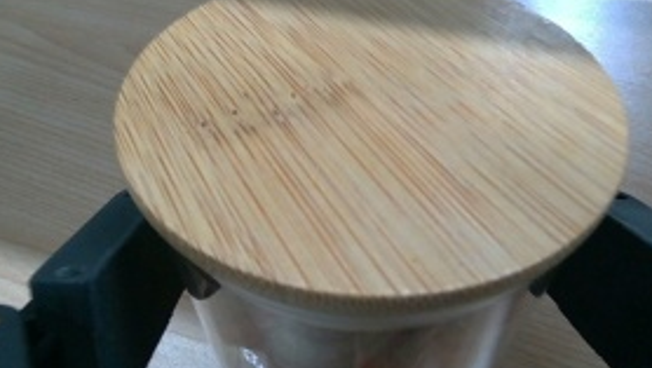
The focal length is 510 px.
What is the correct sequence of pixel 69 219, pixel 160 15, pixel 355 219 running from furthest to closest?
pixel 160 15 → pixel 69 219 → pixel 355 219

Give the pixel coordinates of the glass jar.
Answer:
(357, 366)

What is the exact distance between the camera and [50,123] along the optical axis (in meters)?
0.215

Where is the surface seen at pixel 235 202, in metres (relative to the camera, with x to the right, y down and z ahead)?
(-0.011, 0.002, 0.063)

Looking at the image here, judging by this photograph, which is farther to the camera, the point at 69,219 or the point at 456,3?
the point at 69,219

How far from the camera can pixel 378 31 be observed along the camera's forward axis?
87 mm

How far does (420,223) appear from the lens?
6.1cm

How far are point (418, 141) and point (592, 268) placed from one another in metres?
0.039

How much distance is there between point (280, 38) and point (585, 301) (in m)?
0.068

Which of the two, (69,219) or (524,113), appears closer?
(524,113)

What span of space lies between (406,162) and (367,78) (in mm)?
18

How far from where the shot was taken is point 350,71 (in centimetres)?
8.0

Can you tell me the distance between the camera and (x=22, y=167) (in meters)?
0.197

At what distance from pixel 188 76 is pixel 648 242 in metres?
0.072

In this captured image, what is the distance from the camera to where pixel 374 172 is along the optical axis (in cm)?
6.6

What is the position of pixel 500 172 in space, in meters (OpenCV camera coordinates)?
(0.023, -0.002, 0.066)

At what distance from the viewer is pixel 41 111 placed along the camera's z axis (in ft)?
0.721

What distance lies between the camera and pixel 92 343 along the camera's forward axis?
66 mm
